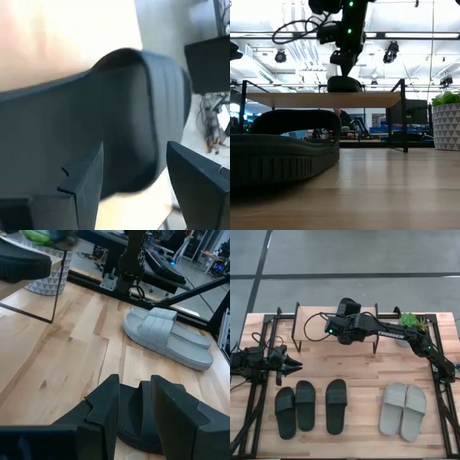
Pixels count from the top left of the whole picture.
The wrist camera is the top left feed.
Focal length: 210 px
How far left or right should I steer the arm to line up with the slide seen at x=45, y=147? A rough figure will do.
left by 116 mm
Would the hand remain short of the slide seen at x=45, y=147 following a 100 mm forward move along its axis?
yes
